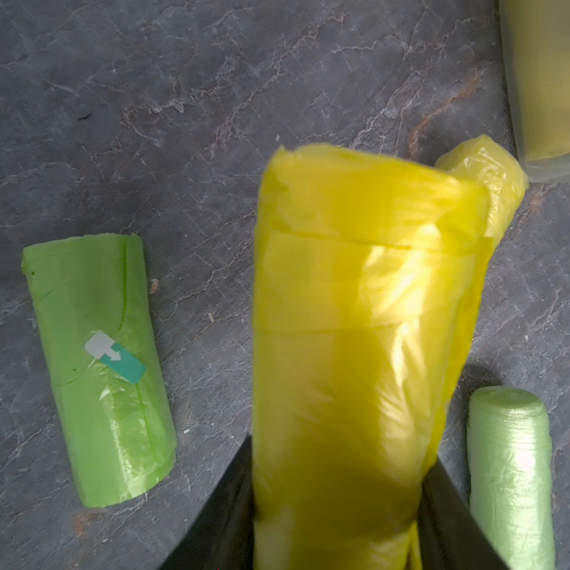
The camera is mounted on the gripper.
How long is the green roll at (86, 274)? Around 0.124 meters, longest side.
